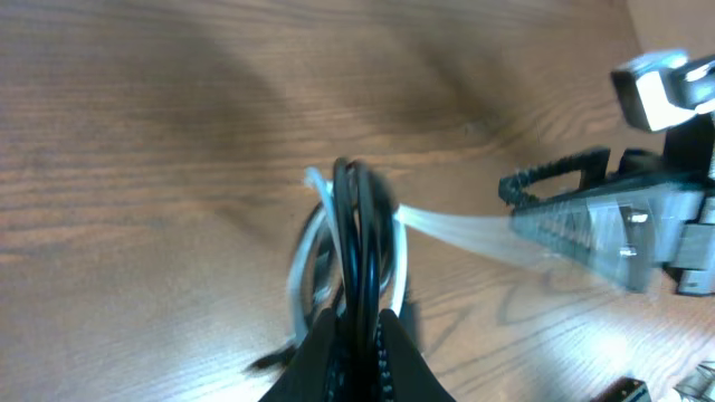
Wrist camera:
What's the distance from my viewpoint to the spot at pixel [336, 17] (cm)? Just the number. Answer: 43.6
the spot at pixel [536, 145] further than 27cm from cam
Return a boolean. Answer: True
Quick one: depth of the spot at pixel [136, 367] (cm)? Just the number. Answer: 29.7
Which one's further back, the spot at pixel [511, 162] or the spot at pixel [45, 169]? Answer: spot at pixel [511, 162]
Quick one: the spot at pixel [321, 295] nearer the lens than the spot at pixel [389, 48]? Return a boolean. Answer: True
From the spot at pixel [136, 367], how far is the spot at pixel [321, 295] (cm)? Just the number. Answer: 16.8
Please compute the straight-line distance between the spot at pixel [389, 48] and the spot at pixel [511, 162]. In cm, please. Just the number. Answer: 23.6
